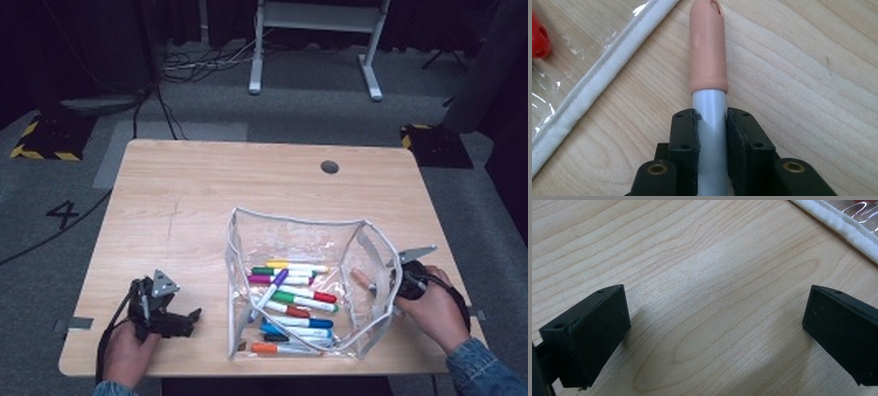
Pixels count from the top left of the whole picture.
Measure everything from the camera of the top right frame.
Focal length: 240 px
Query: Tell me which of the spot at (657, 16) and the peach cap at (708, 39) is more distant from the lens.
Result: spot at (657, 16)
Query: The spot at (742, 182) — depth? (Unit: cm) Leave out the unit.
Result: 7.2
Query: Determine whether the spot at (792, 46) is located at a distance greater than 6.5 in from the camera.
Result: No
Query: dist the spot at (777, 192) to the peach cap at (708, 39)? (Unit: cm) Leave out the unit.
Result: 5.8
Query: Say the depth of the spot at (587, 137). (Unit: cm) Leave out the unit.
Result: 11.1
